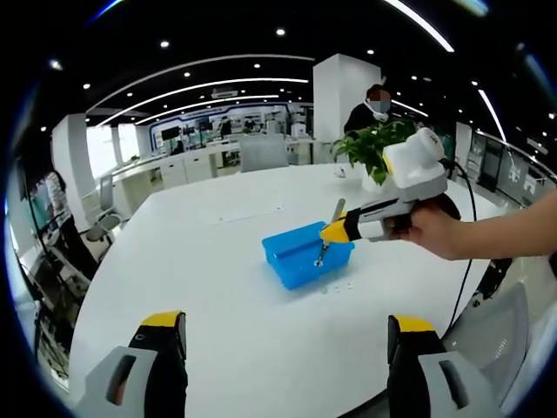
**What's the z-distance of the spot at (150, 151) from the camera?**
456.8 centimeters.

**Am I right that the spot at (332, 202) is closer to the camera than the spot at (322, 372), or not?**
No.

**the spot at (372, 264) vs the spot at (228, 123), which is further away**
The spot at (228, 123).

